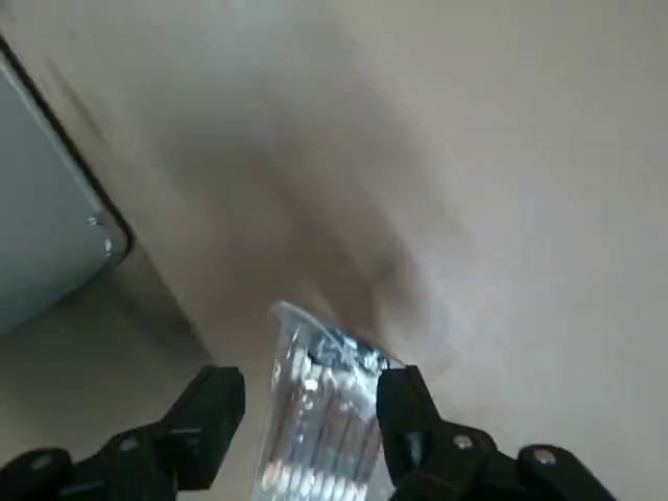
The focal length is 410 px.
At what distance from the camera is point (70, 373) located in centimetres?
21.8

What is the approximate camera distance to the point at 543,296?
0.200 m

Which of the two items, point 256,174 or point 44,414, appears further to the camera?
point 44,414

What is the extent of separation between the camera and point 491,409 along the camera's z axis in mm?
210

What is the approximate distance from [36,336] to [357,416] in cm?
17.8

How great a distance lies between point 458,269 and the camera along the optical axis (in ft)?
0.657

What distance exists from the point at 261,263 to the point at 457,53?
137 millimetres

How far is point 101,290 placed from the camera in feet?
0.689

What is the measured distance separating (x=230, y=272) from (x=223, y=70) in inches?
3.87

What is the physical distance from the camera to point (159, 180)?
0.658ft

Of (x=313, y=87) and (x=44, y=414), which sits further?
(x=44, y=414)

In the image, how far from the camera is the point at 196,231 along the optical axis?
0.203 meters

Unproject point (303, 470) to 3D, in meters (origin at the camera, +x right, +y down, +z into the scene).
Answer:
(-0.019, 0.118, 0.220)

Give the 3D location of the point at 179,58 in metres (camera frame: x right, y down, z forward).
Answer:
(-0.076, -0.094, 0.192)

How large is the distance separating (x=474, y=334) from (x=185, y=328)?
5.88 inches

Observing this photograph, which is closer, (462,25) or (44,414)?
(462,25)

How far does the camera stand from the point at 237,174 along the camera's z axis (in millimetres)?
198
